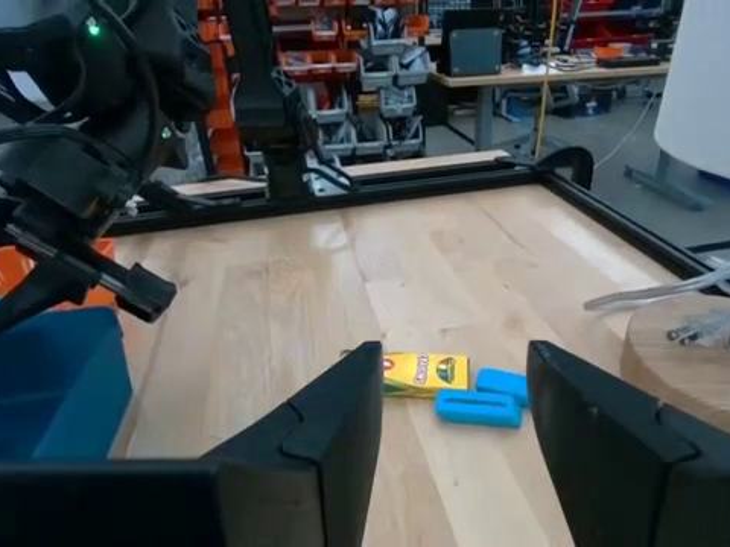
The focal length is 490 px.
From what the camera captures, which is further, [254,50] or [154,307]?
[254,50]

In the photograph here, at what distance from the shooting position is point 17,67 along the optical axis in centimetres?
30.6

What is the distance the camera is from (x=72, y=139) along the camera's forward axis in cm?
29.6

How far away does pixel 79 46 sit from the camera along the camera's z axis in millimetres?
307

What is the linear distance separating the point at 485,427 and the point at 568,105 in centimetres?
392.8

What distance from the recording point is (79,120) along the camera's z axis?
0.33 meters

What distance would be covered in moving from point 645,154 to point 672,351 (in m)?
3.69

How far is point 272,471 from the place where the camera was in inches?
1.76

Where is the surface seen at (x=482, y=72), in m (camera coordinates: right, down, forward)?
(0.547, -0.931, 2.234)

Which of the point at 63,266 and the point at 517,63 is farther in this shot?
the point at 517,63

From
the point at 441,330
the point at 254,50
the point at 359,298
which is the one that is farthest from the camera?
the point at 254,50

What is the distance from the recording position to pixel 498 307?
0.44m

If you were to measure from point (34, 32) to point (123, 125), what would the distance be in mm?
67

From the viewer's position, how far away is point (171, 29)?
375 millimetres

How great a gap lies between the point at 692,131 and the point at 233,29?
1.598 ft

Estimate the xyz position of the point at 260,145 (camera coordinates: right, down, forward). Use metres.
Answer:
(-0.131, -0.164, 0.643)

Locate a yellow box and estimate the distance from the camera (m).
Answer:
(423,373), 0.356 m

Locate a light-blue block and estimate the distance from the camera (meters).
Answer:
(479, 409), 0.321 meters

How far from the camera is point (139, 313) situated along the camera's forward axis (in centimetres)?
36.3
